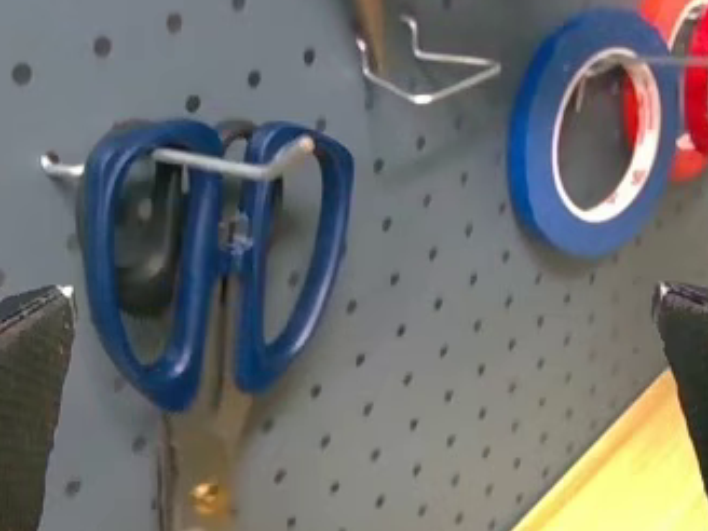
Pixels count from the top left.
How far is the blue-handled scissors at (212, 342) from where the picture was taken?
255 mm
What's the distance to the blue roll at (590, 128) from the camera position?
404 mm
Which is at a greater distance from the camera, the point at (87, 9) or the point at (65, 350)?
The point at (87, 9)
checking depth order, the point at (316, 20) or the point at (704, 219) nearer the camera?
The point at (316, 20)
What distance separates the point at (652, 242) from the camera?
485 mm
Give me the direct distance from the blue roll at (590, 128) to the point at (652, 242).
110 mm
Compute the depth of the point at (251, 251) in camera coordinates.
237 mm
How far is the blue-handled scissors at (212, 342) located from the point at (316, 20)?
112 mm
